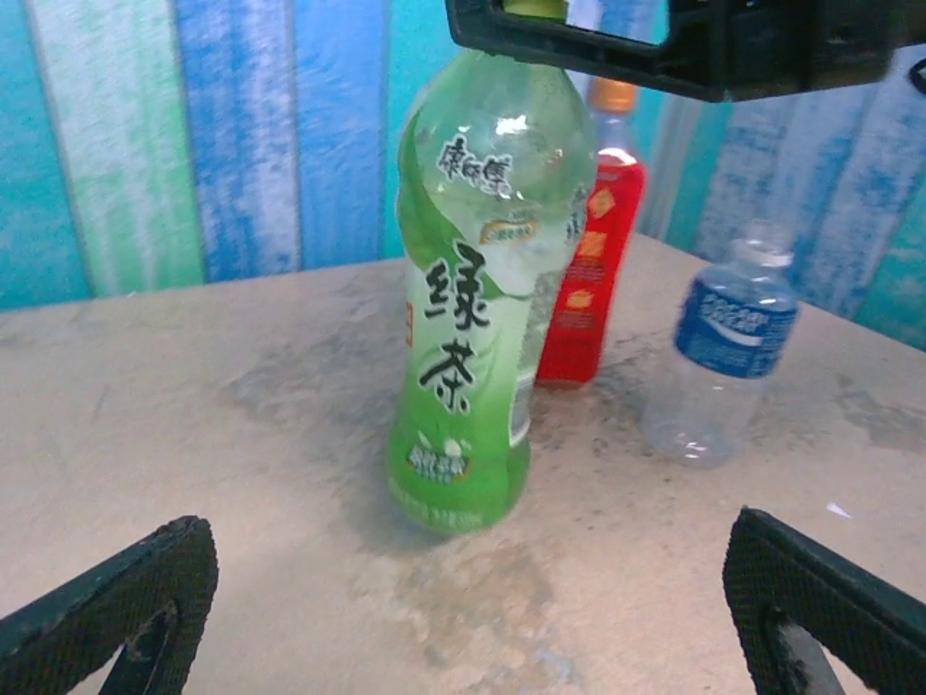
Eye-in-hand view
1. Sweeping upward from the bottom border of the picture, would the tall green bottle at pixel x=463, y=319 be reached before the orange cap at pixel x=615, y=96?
yes
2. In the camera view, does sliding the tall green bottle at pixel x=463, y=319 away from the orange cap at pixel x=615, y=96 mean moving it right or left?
left
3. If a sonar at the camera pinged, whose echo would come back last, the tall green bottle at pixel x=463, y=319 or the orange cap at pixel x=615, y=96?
the orange cap
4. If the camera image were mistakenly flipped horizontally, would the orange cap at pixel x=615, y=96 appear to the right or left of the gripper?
left
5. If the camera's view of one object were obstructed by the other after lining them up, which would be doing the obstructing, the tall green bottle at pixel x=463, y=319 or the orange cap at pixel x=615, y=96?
the tall green bottle
